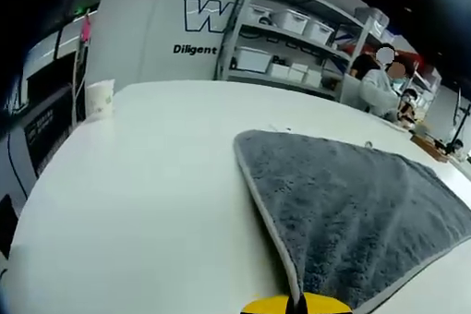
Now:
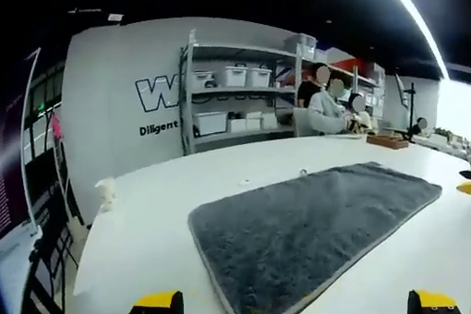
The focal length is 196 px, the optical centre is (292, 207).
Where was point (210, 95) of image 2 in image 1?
[260, 32]
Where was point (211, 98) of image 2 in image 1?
[260, 36]
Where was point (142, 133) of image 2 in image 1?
[176, 51]
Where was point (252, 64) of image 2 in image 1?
[315, 17]
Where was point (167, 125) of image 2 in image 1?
[205, 49]
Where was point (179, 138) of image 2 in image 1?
[213, 65]
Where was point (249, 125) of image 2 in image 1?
[291, 75]
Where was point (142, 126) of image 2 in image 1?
[178, 43]
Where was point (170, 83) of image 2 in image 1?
[222, 9]
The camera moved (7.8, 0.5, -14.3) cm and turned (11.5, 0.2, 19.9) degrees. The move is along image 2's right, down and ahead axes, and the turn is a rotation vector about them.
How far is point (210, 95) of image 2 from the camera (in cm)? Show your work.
Match in image 1: (260, 32)
Lens distortion: too large to triangulate
Estimated depth ≈ 218.9 cm
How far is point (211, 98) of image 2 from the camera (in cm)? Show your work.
Match in image 1: (260, 36)
Lens distortion: too large to triangulate
Estimated depth ≈ 222.9 cm
